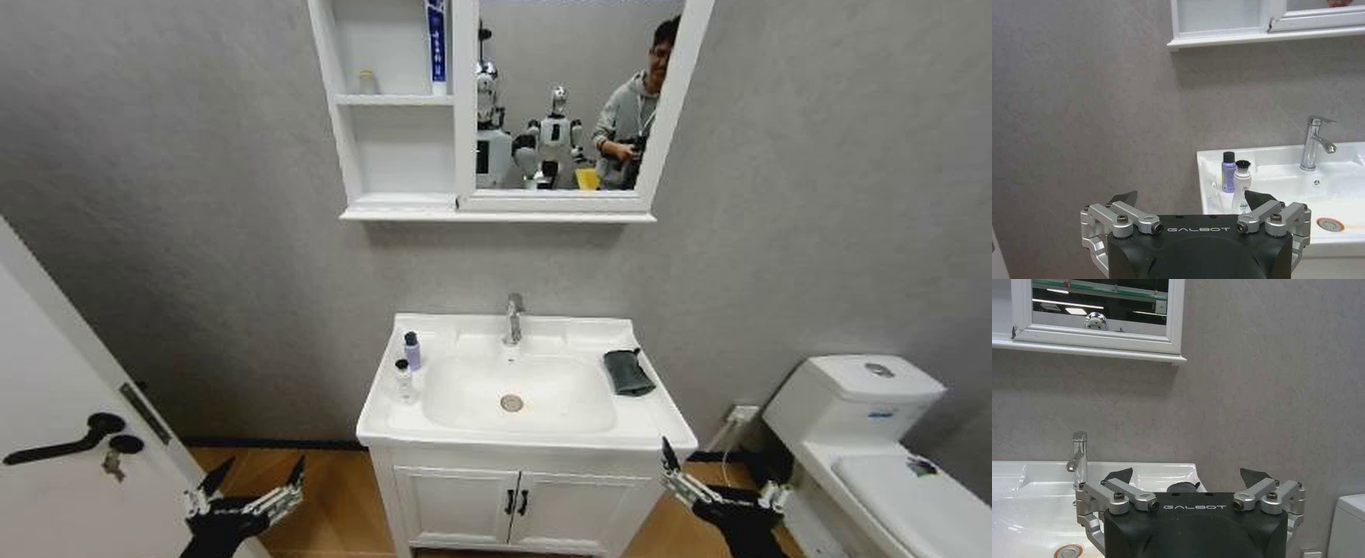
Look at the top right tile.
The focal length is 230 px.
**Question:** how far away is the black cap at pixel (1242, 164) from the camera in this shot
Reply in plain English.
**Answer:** The estimated depth of the black cap at pixel (1242, 164) from the camera is 54.0 cm.

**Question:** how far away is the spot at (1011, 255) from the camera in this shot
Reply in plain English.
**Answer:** The estimated depth of the spot at (1011, 255) from the camera is 107.0 cm.

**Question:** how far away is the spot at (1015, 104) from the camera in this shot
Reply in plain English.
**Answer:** The estimated depth of the spot at (1015, 104) from the camera is 85.6 cm.

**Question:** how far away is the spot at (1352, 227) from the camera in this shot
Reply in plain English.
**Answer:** The estimated depth of the spot at (1352, 227) from the camera is 69.7 cm.

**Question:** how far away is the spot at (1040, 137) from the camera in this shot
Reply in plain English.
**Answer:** The estimated depth of the spot at (1040, 137) from the camera is 89.2 cm.

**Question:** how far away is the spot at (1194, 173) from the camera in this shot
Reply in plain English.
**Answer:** The estimated depth of the spot at (1194, 173) from the camera is 91.5 cm.

